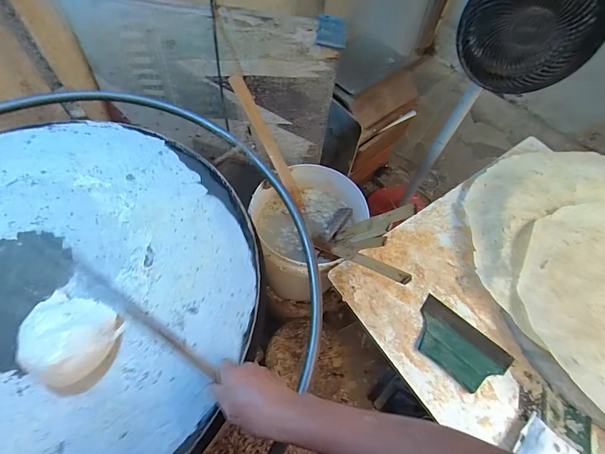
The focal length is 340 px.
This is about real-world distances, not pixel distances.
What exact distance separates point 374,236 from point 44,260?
1.927 feet

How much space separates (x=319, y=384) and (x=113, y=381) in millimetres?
691

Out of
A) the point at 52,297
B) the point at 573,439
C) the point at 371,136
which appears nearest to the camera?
the point at 52,297

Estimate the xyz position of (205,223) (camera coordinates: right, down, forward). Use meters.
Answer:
(-0.163, -0.006, 0.565)

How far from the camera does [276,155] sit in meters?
0.817

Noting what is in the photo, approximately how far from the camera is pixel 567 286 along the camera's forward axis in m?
0.748

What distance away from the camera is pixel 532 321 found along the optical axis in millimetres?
670

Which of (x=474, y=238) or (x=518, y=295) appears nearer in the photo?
(x=518, y=295)

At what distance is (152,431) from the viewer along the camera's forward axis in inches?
16.70

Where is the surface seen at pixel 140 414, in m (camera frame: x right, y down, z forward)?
(-0.208, 0.239, 0.431)

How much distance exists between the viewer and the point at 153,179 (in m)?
0.594

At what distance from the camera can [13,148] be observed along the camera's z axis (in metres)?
0.598

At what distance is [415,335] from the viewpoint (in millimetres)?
686

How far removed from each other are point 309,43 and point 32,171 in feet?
1.960

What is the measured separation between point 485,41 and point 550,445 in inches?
32.49

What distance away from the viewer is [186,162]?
624 millimetres

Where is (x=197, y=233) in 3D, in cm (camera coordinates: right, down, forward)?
(-17.3, 1.1, 55.3)

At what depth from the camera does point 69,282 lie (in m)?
0.492

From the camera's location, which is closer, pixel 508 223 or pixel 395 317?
pixel 395 317

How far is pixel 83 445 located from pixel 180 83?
76.0cm

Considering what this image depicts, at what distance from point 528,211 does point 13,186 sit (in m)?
1.069

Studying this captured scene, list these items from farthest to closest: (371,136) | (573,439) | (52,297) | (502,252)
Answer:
(371,136) > (502,252) > (573,439) > (52,297)
